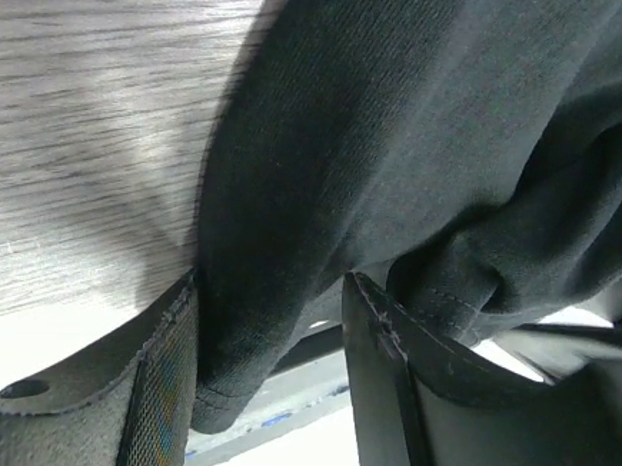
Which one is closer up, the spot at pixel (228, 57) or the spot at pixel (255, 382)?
the spot at pixel (228, 57)
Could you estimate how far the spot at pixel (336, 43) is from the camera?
roughly 91 millimetres
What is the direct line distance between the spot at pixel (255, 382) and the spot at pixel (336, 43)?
roughly 93 millimetres
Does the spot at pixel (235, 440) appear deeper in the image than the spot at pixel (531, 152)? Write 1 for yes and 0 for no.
1
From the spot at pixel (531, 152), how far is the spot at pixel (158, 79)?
roughly 95 millimetres
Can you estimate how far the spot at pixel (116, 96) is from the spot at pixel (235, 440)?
roughly 246 millimetres
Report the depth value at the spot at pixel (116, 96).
roughly 89 millimetres
